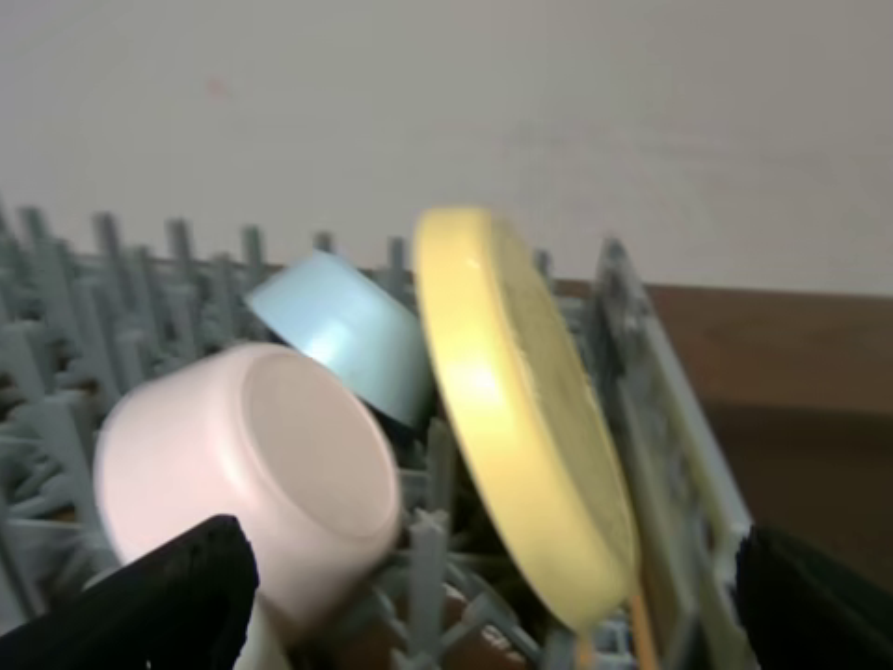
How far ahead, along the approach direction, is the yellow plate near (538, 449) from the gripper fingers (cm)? That'd be 7.7 centimeters.
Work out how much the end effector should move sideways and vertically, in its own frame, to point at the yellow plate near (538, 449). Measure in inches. You'd move 0.5 inches right and 1.5 inches down.
